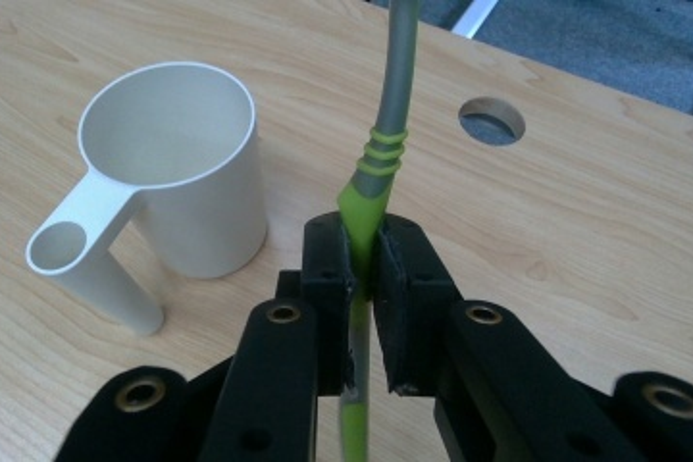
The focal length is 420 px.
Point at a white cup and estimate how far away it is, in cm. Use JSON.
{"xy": [166, 133], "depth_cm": 22.4}
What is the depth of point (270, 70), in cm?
34.0
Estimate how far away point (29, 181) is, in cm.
28.2
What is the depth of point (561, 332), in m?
0.234
